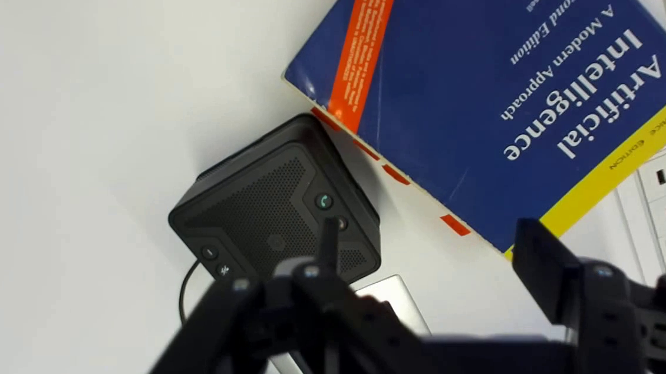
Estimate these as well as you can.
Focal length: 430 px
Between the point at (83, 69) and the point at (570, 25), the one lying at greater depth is the point at (83, 69).
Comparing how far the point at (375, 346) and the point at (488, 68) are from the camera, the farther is the point at (488, 68).
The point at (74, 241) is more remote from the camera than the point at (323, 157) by 9.3 cm.
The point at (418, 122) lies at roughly 30.2 cm from the camera.
